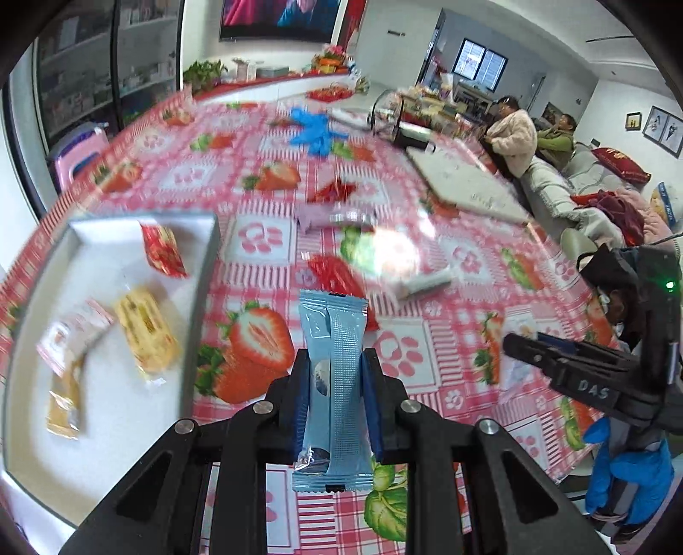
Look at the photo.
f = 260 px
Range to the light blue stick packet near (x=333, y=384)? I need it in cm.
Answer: 10.4
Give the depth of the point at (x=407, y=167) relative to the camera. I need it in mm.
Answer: 420
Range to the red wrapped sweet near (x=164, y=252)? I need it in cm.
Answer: 18.4
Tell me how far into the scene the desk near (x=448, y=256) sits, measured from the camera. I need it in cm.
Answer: 29.8
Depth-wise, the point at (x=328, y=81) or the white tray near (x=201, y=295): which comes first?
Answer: white tray near (x=201, y=295)
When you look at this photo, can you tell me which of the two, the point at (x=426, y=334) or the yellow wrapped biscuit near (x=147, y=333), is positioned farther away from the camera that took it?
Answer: point at (x=426, y=334)
